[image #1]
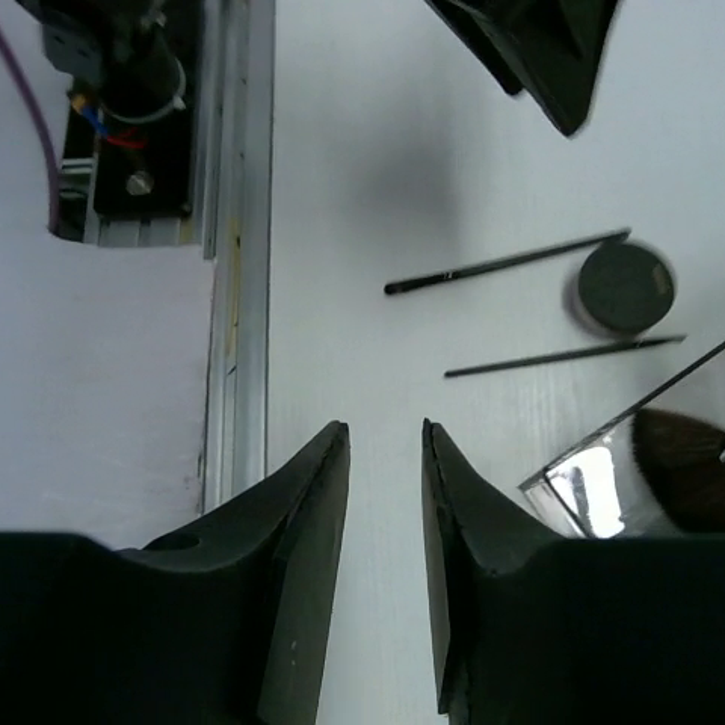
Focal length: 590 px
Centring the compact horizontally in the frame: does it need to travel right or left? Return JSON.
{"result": "left"}

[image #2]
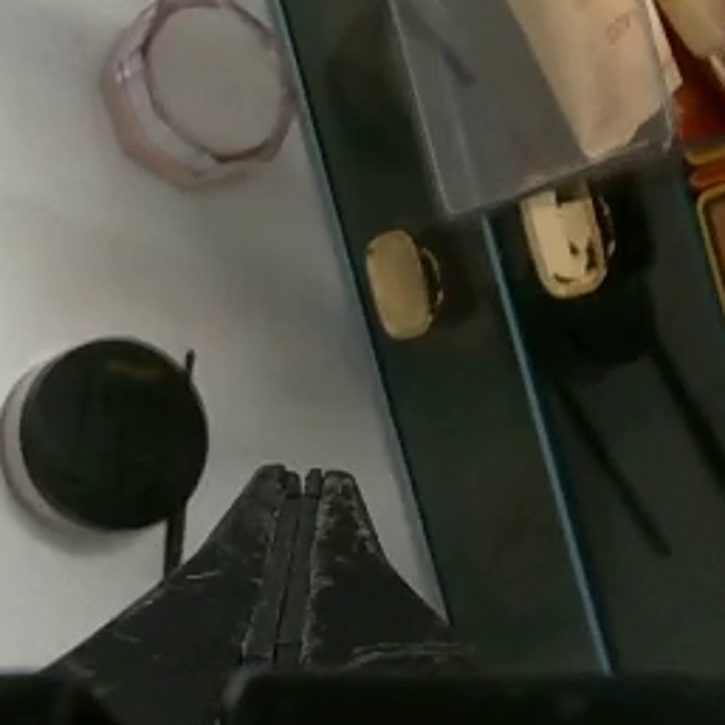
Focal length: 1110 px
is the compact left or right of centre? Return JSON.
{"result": "left"}

